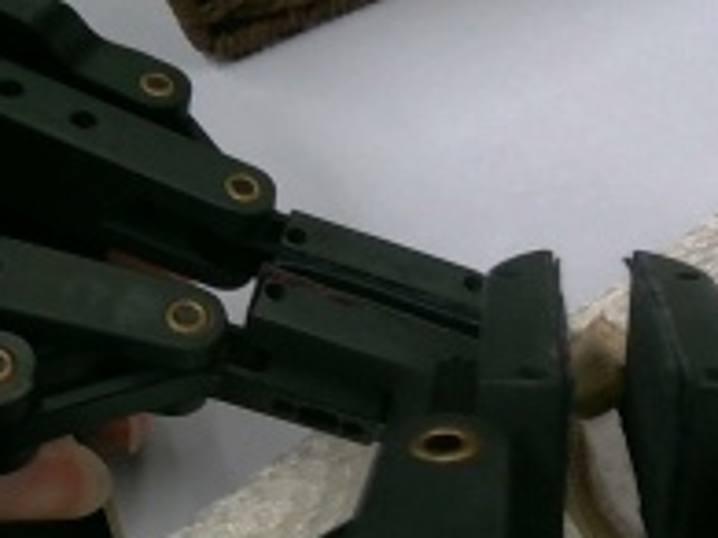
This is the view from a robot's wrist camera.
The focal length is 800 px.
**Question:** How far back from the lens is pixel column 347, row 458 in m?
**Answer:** I'd estimate 0.149 metres.

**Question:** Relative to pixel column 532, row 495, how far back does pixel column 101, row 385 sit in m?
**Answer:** 0.040 metres.

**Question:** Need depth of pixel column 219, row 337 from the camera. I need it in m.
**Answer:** Around 0.104 metres.

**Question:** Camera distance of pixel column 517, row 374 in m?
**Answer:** I'd say 0.075 metres.

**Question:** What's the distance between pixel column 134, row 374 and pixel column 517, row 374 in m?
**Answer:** 0.062 metres or so.

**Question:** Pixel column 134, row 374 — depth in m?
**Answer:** Looks like 0.117 metres.

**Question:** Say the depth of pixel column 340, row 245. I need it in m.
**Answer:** Maybe 0.118 metres.

